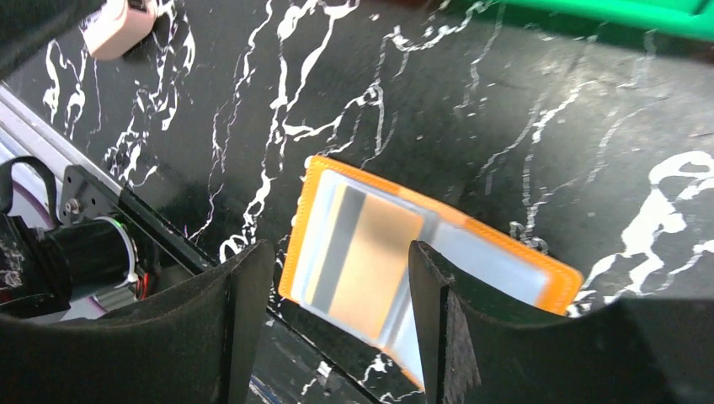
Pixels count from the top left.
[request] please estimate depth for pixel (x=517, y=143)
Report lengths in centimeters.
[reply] roughly 18.0 centimeters
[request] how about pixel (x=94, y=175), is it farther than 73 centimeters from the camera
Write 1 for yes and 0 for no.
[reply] 0
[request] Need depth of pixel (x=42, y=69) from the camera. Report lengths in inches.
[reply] roughly 13.7 inches
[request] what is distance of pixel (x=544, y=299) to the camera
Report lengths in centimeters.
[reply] roughly 17.4 centimeters
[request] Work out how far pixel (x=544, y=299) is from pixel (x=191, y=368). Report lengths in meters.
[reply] roughly 0.160 meters
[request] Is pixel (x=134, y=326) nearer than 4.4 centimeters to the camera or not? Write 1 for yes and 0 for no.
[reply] 0
